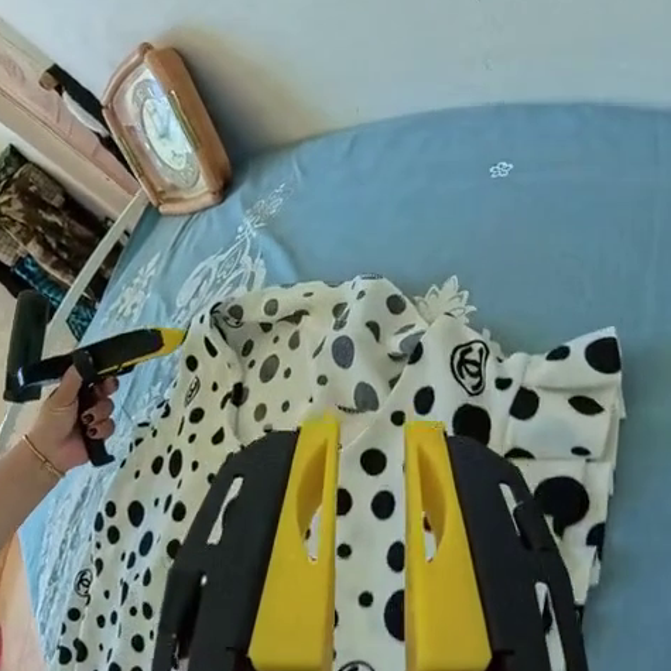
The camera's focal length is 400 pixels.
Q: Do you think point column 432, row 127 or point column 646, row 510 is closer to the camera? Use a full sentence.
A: The nearer to the camera, of point column 432, row 127 and point column 646, row 510, is point column 646, row 510.
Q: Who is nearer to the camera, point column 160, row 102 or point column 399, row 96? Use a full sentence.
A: Comparing how far point column 160, row 102 and point column 399, row 96 are from the camera, the nearer is point column 399, row 96.
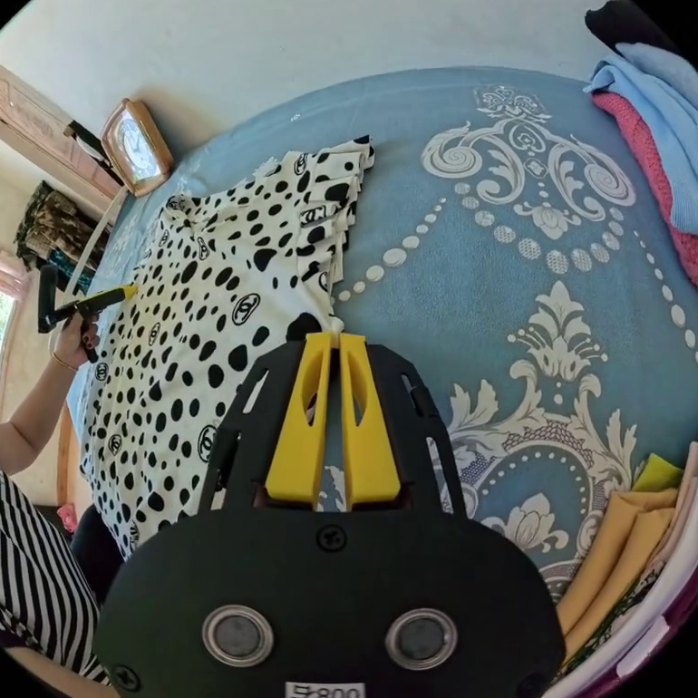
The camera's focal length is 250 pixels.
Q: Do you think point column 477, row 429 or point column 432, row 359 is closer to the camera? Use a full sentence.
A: The nearer to the camera, of point column 477, row 429 and point column 432, row 359, is point column 477, row 429.
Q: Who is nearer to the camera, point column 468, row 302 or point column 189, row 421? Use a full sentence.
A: Comparing how far point column 468, row 302 and point column 189, row 421 are from the camera, the nearer is point column 468, row 302.
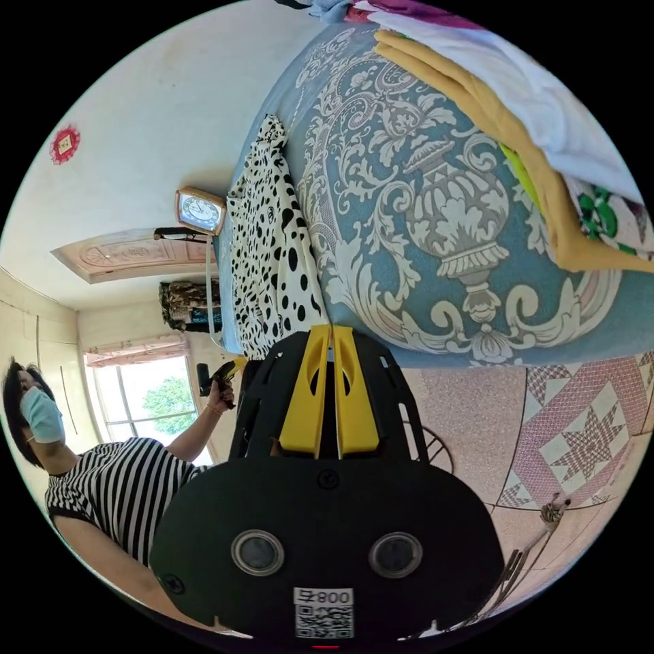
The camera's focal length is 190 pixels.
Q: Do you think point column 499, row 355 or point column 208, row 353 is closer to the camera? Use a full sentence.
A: The nearer to the camera, of point column 499, row 355 and point column 208, row 353, is point column 499, row 355.
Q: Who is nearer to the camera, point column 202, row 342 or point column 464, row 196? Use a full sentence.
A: Comparing how far point column 202, row 342 and point column 464, row 196 are from the camera, the nearer is point column 464, row 196.
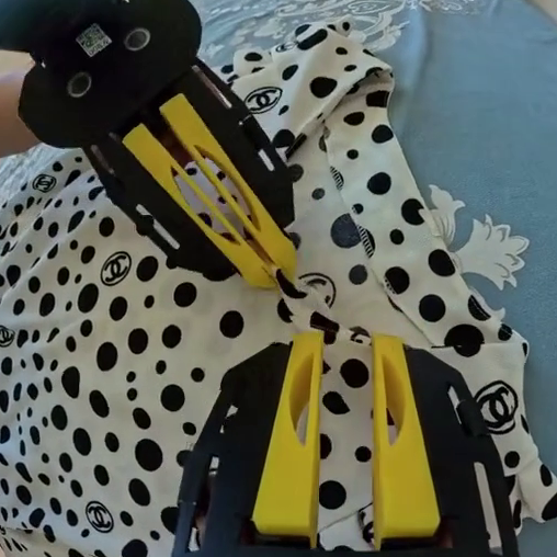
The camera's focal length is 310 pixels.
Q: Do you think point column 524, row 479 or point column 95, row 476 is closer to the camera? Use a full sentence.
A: The nearer to the camera, of point column 524, row 479 and point column 95, row 476, is point column 524, row 479.
